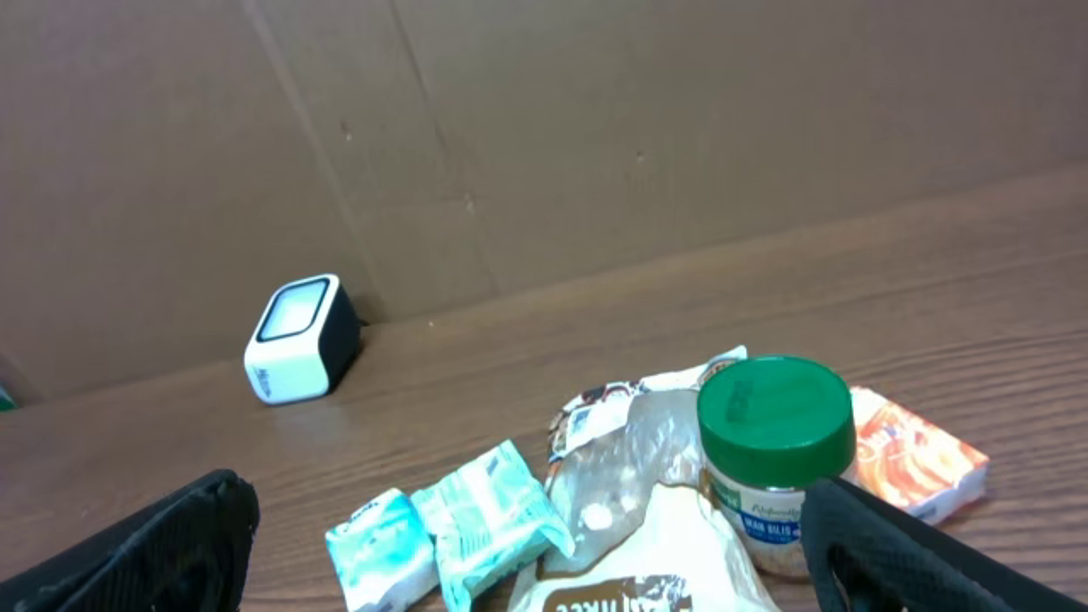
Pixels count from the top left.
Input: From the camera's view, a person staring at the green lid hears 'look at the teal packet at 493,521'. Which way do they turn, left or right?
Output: left
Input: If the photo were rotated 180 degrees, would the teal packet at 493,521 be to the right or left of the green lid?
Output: right
